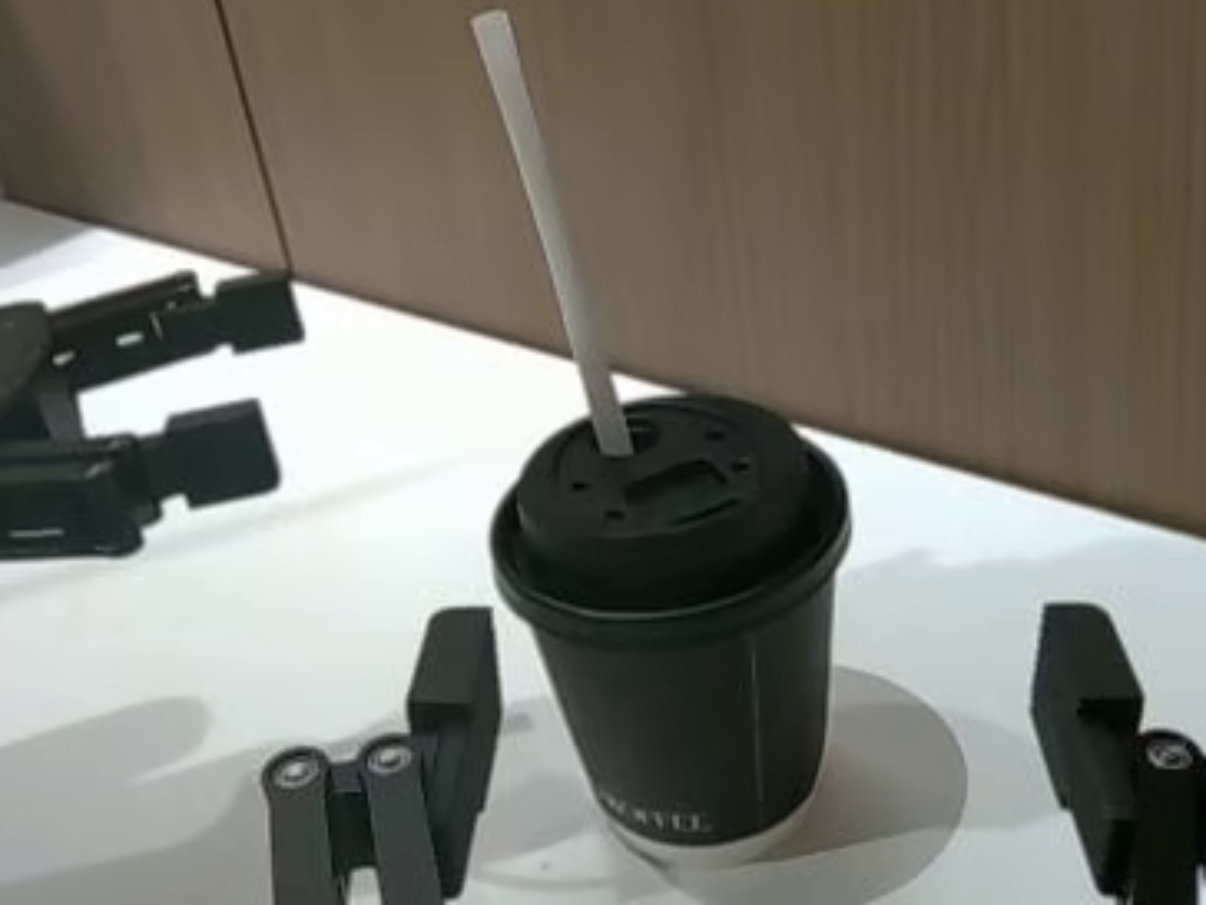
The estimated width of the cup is 79 millimeters.
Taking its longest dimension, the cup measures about 115 millimeters.
